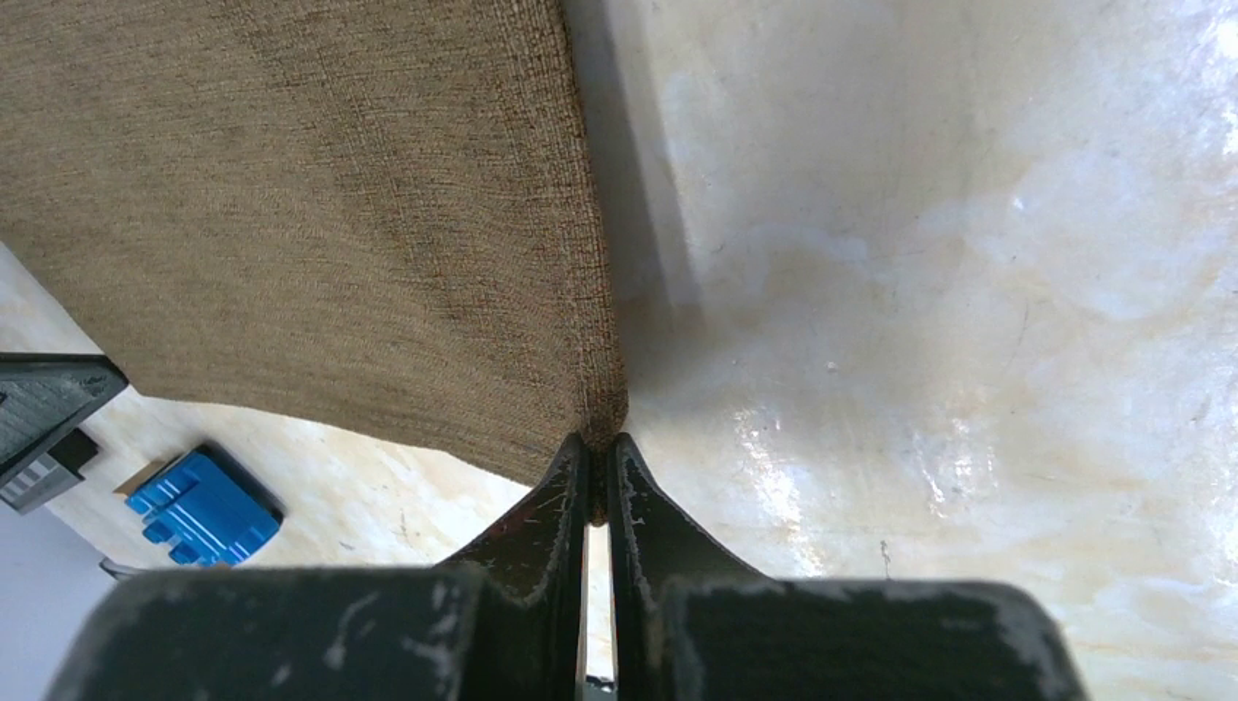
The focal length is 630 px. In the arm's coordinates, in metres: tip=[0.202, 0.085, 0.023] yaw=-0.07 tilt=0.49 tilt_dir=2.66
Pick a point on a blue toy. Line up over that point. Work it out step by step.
Blue toy: at (203, 517)
Going straight down, the gripper lands at: (626, 407)
Error right in the picture: about -0.205 m
Error up in the picture: about -0.137 m
Picture right, in the arm's axes = (cos(yaw), sin(yaw)) = (cos(-0.07), sin(-0.07)) = (0.998, -0.070)
Picture up, in the arm's axes = (-sin(yaw), cos(yaw)) = (0.070, 0.998)
Move = error right * picture right + error up * picture up = -0.205 * (0.998, -0.070) + (-0.137) * (0.070, 0.998) = (-0.214, -0.122) m
Goal = tip + move = (0.202, 0.085) + (-0.214, -0.122) = (-0.012, -0.037) m
Length of the move = sqrt((-0.214)^2 + (-0.122)^2) = 0.246 m
Already lined up (within 0.02 m)? 0.246 >= 0.02, so no
